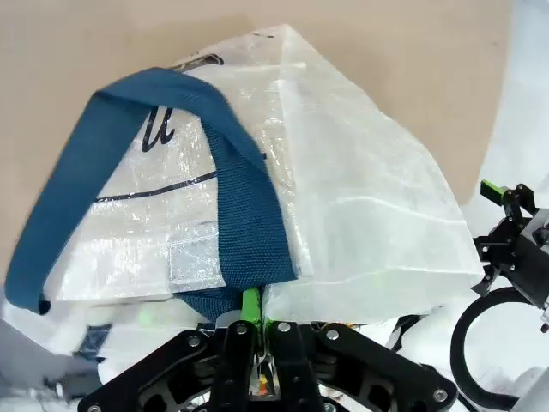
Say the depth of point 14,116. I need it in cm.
31.5 cm.
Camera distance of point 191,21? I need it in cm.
34.8 cm.
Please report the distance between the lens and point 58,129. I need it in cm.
35.6 cm.
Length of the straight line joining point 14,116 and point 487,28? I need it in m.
0.908 m.
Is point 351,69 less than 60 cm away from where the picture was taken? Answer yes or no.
Yes.
